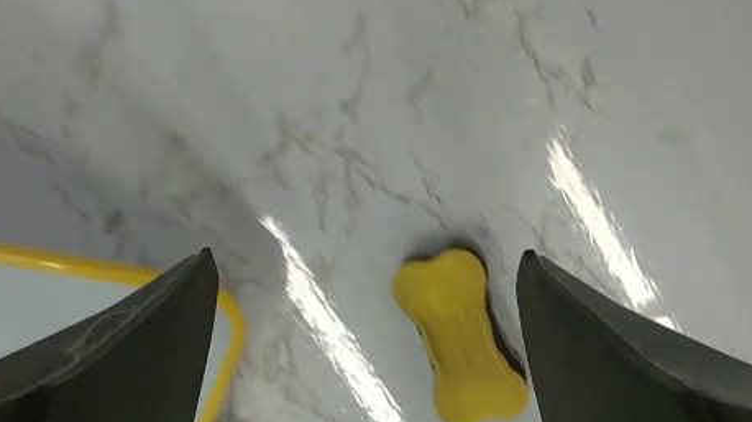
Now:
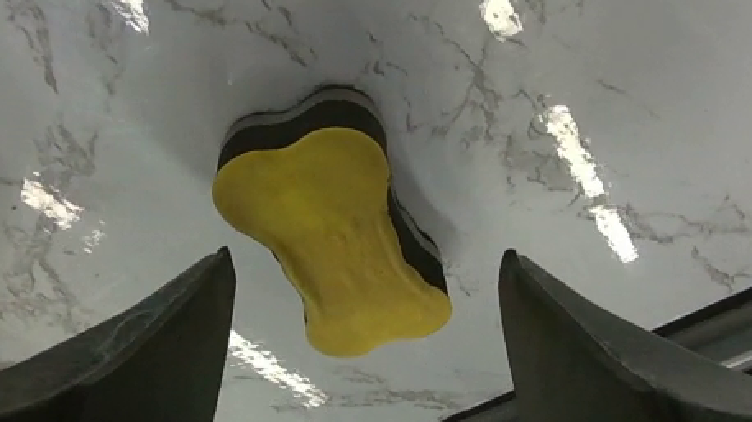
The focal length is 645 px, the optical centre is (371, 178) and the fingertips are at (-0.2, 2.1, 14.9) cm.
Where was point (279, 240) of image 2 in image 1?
[423, 321]
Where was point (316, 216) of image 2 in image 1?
[445, 306]
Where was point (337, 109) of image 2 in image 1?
[461, 248]
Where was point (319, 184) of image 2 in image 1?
[448, 285]
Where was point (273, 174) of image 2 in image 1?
[423, 276]
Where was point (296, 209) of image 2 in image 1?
[434, 301]
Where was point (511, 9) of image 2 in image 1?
[556, 204]
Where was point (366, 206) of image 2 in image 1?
[473, 301]
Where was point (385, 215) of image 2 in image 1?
[484, 310]
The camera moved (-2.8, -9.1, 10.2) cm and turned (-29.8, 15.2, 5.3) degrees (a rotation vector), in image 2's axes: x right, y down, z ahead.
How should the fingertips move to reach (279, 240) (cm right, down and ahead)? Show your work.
Same point in image 1: (423, 321)
Lens distortion: small
With the camera's turn undone = (423, 321) rotated by (29.8, -15.2, -5.3) degrees = (243, -22)
Shift in y = -22 − 240 = -262 px
Pixels from centre = -22 − 178 = -200 px
Depth = (focal length × move down − pixels from centre × move ahead) / shift = (645 × (-9.1) − (-200) × 10.2) / (-262) = (-5869.5 − (-2040)) / (-262) = -3829.5 / (-262) = 14.6 cm
Right of the camera = (x − centre x) × depth / focal length = (279 − 371) × 14.6 / 645 = -2.1 cm
Down from the camera = (y − centre y) × depth / focal length = (240 − 178) × 14.6 / 645 = 1.4 cm
From the fingertips = (right, down, depth) − fingertips = (-2.1, 1.4, 14.6) − (-0.2, 2.1, 14.9) = (-1.9, -0.7, -0.3) cm
If I closed now, would that point be between the fingertips? yes
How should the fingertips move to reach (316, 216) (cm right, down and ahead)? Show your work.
Same point in image 1: (445, 306)
Lens distortion: small
With the camera's turn undone = (445, 306) rotated by (29.8, -15.2, -5.3) degrees = (264, -40)
Shift in y = -40 − 216 = -256 px
Pixels from centre = -40 − 178 = -218 px
Depth = (focal length × move down − pixels from centre × move ahead) / shift = (645 × (-9.1) − (-218) × 10.2) / (-256) = (-5869.5 − (-2223.6)) / (-256) = -3645.9 / (-256) = 14.2 cm
Right of the camera = (x − centre x) × depth / focal length = (316 − 371) × 14.2 / 645 = -1.2 cm
Down from the camera = (y − centre y) × depth / focal length = (216 − 178) × 14.2 / 645 = 0.8 cm
From the fingertips = (right, down, depth) − fingertips = (-1.2, 0.8, 14.2) − (-0.2, 2.1, 14.9) = (-1.0, -1.3, -0.7) cm
If I closed now, would that point be between the fingertips? maybe
